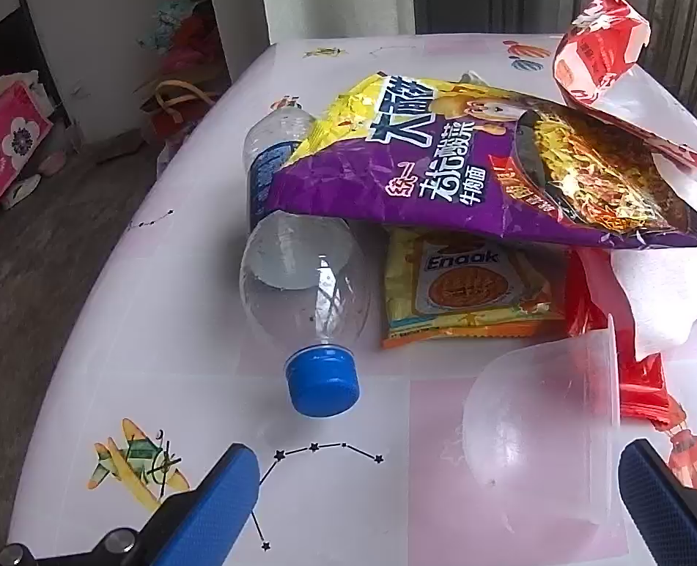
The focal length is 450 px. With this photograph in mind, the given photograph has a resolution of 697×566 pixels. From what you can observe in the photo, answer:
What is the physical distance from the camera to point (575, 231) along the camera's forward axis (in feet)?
0.568

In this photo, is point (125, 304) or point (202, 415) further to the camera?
point (125, 304)

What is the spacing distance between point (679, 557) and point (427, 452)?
0.144m

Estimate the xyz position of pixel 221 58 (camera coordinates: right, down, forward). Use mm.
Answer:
(-408, -673, 1204)

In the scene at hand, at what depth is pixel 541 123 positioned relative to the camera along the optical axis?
235 mm

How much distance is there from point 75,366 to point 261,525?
0.188 metres

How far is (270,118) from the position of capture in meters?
0.323

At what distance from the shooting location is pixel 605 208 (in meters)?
0.182

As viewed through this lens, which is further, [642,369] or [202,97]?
[202,97]

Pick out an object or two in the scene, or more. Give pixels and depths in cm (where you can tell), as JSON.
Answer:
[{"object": "blue-capped plastic bottle", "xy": [307, 291], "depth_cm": 21.4}, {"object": "purple noodle bag", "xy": [483, 166], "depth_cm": 20.9}, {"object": "clear plastic bowl", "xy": [541, 437]}, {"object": "yellow Enaak packet", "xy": [468, 291], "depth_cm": 24.8}]

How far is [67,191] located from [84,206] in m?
0.290

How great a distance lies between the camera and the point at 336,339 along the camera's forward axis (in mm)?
207

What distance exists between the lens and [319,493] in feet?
0.632

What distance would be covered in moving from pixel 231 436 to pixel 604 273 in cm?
20.5

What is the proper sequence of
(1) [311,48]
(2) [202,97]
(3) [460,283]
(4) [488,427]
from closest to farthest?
(4) [488,427] < (3) [460,283] < (1) [311,48] < (2) [202,97]

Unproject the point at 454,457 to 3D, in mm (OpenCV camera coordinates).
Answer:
(47, 81, 192)

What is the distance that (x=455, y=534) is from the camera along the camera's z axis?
0.167m

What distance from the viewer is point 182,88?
120.8cm
